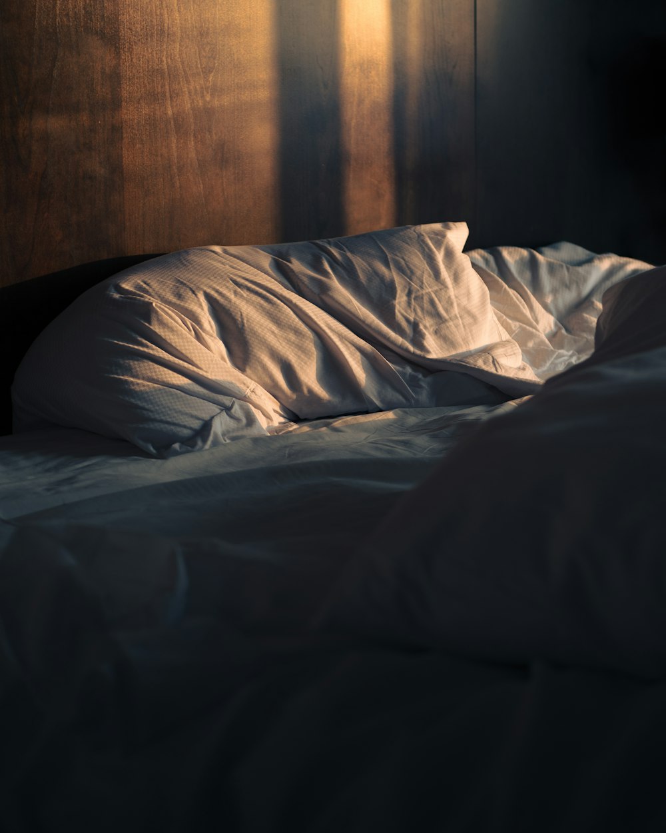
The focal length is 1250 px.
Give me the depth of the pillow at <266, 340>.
160 cm
